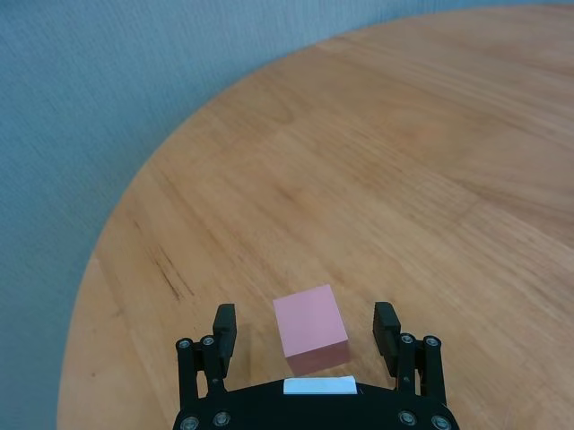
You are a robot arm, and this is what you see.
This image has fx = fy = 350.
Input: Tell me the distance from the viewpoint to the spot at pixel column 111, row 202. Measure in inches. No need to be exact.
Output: 18 in
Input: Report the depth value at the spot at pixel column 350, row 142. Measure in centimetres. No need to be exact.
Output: 29 cm
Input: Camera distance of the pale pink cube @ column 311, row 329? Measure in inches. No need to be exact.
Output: 6 in
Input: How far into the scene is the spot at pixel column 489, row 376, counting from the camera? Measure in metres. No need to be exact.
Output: 0.16 m
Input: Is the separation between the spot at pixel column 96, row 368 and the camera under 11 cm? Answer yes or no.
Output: no
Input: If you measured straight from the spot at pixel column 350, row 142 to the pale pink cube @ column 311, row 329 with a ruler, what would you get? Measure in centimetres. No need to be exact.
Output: 17 cm
